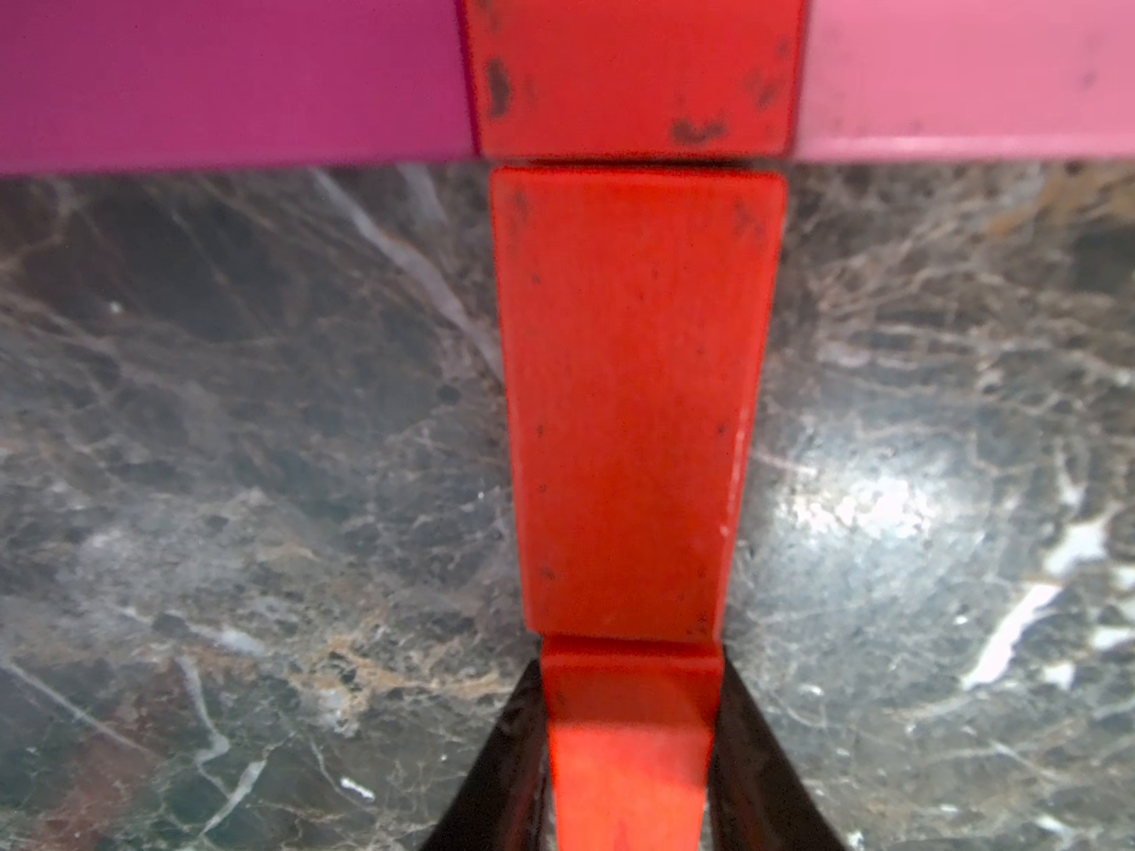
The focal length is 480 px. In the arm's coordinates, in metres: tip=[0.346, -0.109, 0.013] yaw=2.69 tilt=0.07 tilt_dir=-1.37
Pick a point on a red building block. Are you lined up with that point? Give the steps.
Red building block: pixel (630, 707)
Where the gripper would land: (628, 682)
Offset right in the picture ≈ 0.001 m
Offset up in the picture ≈ 0.011 m (measured parallel to the ground, though from here the point appears below the landing spot)
Picture right, in the arm's axes = (cos(yaw), sin(yaw)) = (cos(2.69), sin(2.69)) = (-0.900, 0.436)
Picture up, in the arm's axes = (-sin(yaw), cos(yaw)) = (-0.436, -0.900)
Move = offset right × picture right + offset up × picture up = 0.001 × (-0.900, 0.436) + 0.011 × (-0.436, -0.900) = (-0.006, -0.009) m
New position = tip + move = (0.346, -0.109) + (-0.006, -0.009) = (0.340, -0.118) m
Distance to move = √((-0.006)² + (-0.009)²) = 0.011 m
Lined up (within 0.02 m)? 0.011 < 0.02, so yes
